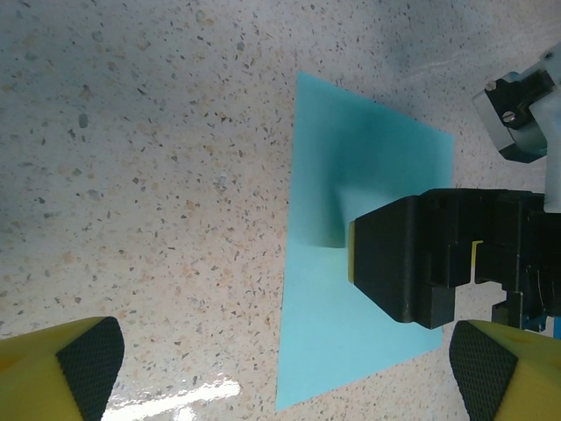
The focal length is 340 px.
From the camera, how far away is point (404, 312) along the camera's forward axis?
15.8 cm

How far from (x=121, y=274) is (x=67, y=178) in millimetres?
43

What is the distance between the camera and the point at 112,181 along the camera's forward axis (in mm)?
137

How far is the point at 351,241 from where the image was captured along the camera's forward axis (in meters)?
0.190

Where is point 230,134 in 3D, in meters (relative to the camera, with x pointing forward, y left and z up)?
(0.171, 0.025, 0.038)

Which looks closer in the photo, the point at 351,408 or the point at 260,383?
the point at 260,383

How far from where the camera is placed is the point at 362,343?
24.2cm

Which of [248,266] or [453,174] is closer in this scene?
[248,266]

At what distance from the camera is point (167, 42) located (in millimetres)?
150

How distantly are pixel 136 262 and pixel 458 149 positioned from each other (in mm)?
308

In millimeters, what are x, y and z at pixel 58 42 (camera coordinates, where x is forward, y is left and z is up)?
(124, 82, 62)

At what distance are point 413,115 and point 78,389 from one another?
0.909 ft

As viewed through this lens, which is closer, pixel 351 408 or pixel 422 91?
pixel 351 408

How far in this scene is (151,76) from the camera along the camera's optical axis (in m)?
0.146

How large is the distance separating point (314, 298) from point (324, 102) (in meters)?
0.122

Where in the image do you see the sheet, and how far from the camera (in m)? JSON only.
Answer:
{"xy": [351, 350], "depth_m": 0.235}

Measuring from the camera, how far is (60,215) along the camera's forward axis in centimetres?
12.7

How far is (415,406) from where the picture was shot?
291 mm
